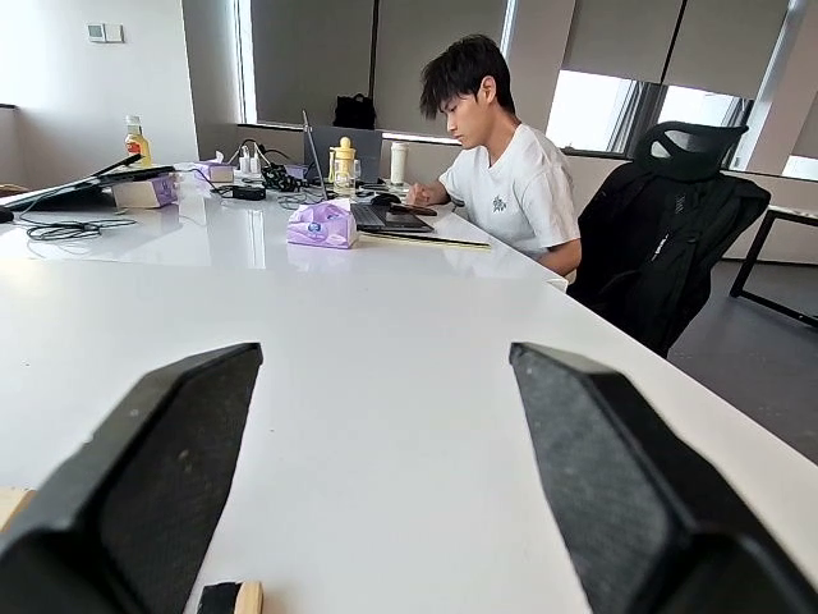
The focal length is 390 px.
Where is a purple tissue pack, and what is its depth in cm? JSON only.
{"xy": [325, 224], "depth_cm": 63.0}
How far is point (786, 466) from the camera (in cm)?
25.5
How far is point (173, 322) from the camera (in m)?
0.354
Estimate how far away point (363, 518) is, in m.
0.197
